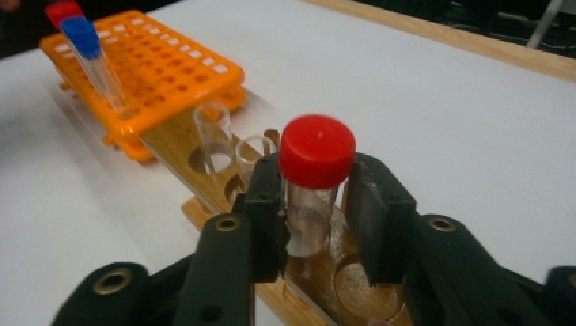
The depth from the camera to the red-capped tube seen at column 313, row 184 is 7.1cm.
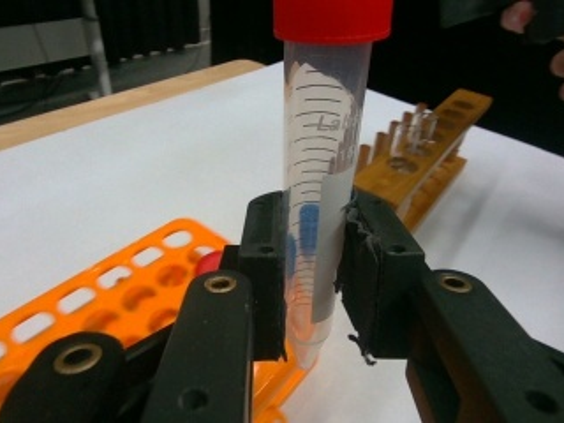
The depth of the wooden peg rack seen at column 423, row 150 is 28.4cm.
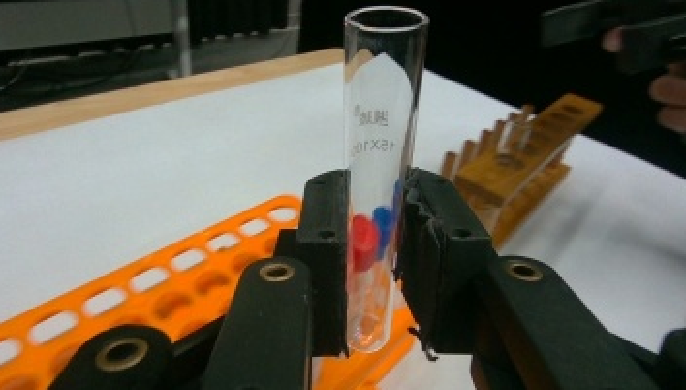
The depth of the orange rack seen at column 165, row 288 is 21.0cm.
